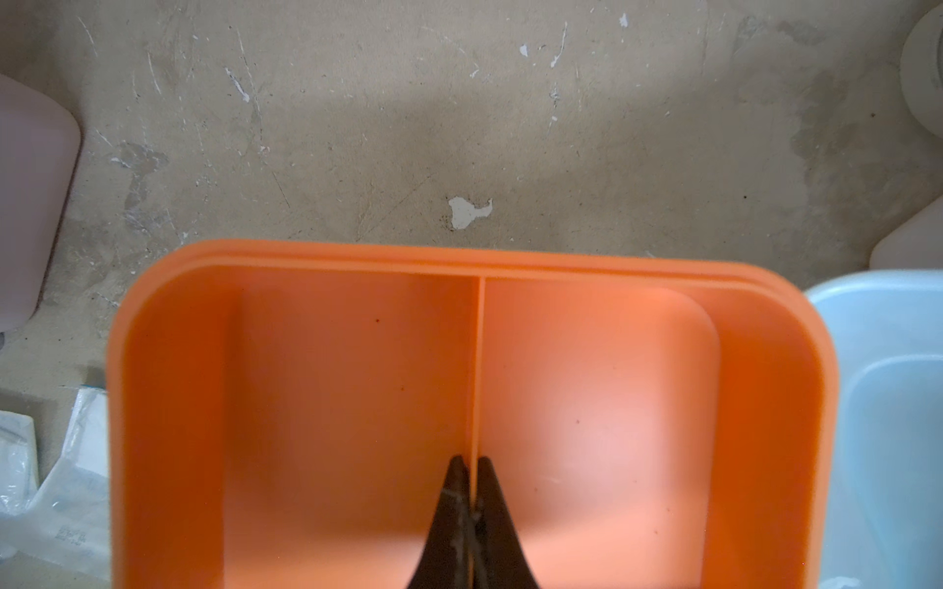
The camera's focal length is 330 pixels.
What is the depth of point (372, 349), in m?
0.102
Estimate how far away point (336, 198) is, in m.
0.226
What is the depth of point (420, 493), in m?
0.104
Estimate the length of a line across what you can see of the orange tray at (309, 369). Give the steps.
Real size ≈ 16.4 cm
Edge pixels: (110, 413), (834, 416)
Size in the image = √((834 - 110)² + (416 - 413)²) = 724 px
